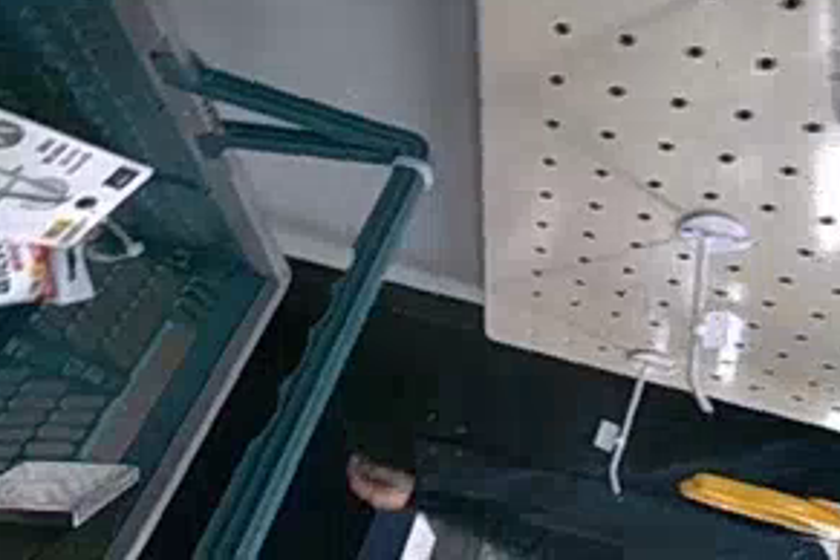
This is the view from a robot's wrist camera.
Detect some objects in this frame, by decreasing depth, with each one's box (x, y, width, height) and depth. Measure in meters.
1. white metal pegboard hook: [609, 349, 64, 147], 0.484 m
2. white metal pegboard hook: [678, 211, 75, 202], 0.347 m

